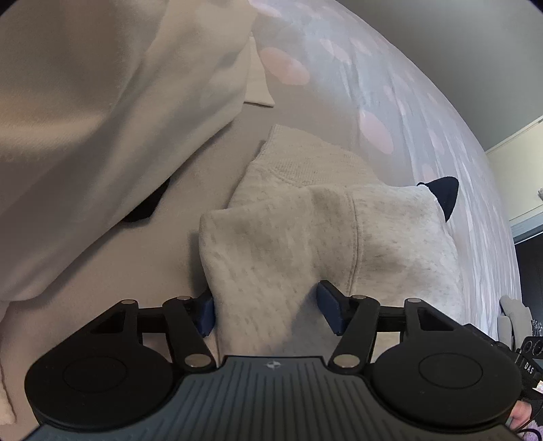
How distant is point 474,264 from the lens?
1.168 feet

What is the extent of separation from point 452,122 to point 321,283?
90.9 centimetres

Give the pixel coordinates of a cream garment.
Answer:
(102,119)

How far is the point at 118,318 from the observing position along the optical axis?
7.8 cm

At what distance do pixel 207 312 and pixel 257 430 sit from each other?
7.1 cm

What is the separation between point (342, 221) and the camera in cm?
14.3

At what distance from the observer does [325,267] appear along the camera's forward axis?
0.456 ft

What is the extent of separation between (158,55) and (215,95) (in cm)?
6.2

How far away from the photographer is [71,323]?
90 mm

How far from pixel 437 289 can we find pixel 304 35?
1.219 ft

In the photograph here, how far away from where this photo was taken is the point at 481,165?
2.453 feet

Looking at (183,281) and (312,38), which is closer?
(183,281)

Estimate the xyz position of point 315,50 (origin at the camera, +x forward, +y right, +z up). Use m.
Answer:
(0.291, 0.066, 0.253)

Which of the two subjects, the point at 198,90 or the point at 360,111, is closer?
the point at 198,90

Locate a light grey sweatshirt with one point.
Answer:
[305, 231]

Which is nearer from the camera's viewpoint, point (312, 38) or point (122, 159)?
point (122, 159)

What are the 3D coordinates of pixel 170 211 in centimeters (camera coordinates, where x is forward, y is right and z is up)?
(13.5, -5.6, 1.0)

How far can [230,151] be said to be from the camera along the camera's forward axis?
0.168 metres

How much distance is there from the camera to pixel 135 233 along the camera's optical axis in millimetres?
122
